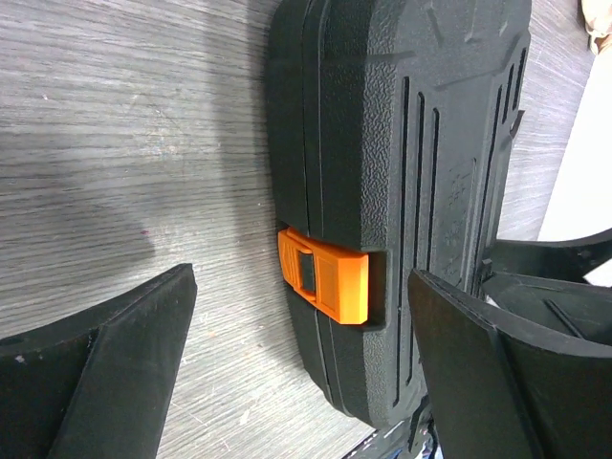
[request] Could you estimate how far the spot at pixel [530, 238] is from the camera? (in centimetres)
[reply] Roughly 58.3 cm from the viewpoint.
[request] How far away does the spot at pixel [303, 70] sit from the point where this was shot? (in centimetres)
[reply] Maybe 14.3 cm.
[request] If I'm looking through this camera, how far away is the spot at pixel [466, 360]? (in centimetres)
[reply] 9.5 cm, roughly.
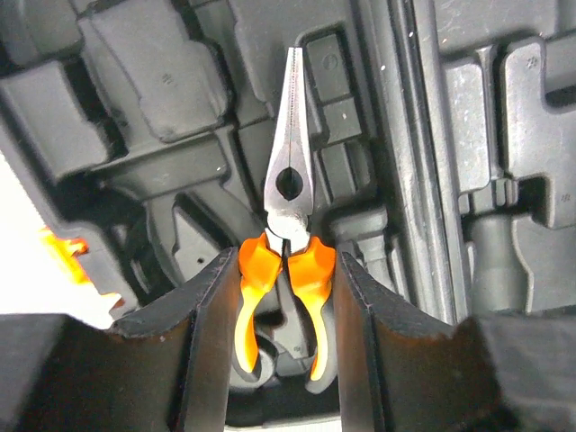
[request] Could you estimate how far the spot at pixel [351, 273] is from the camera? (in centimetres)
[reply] Roughly 11.4 cm from the viewpoint.
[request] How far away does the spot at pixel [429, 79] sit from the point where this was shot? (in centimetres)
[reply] Maybe 11.8 cm.
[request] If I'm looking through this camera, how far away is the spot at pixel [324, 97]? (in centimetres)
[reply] 12.9 cm, roughly.
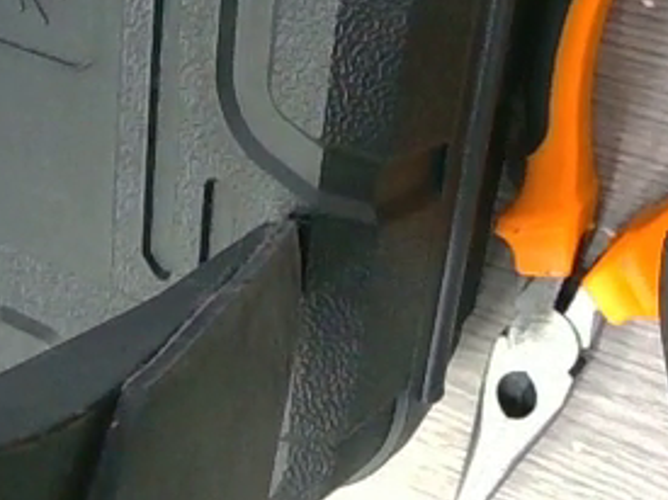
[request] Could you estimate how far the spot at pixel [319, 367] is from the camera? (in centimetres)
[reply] Roughly 16.3 cm from the viewpoint.
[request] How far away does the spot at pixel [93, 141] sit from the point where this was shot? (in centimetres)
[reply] Maybe 16.9 cm.
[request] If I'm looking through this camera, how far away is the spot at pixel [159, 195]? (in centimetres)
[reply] 16.5 cm, roughly.
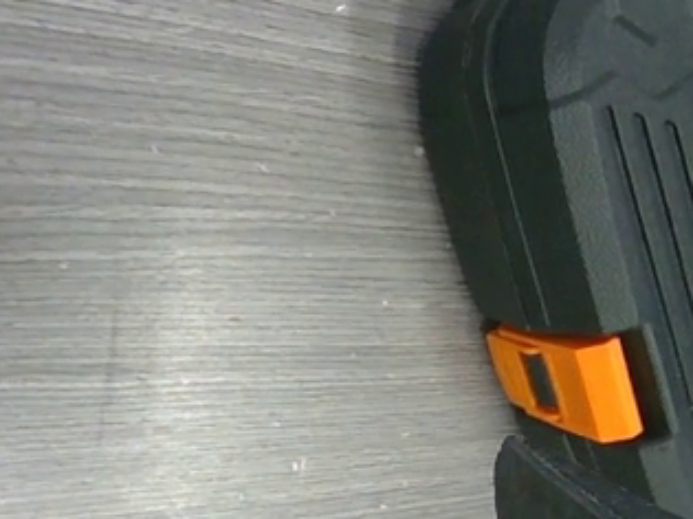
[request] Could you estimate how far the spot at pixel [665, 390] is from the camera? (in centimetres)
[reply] Roughly 27.9 cm from the viewpoint.
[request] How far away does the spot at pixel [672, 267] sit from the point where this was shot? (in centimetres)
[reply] Maybe 27.8 cm.
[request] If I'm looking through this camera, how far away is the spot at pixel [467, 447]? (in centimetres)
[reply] 32.6 cm, roughly.
